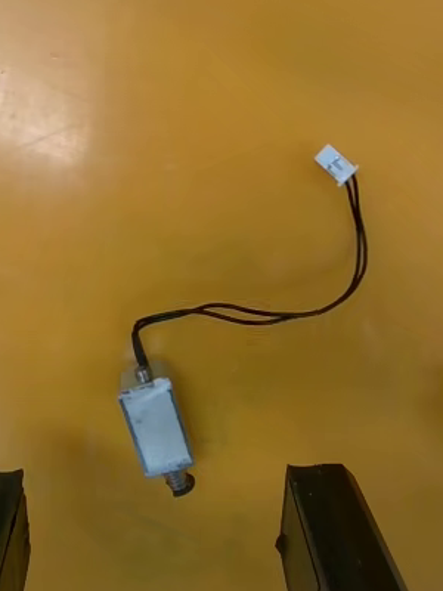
**Farther one, point (x=73, y=84) or point (x=436, y=445)?**
point (x=436, y=445)

**Depth reading at point (x=167, y=243), in centimetres?**
12.6 centimeters

**Estimate the camera's range to point (x=321, y=19). I need it in centimetres.**
12.0 centimeters

**Depth of point (x=310, y=488) from the viewer, in centimetres?**
10.0 centimeters

**So how far away from us is point (x=228, y=355) in this picture, in centimetres?**
13.3 centimeters

**Camera-to-point (x=194, y=457) range, in centimetres?**
13.7 centimeters

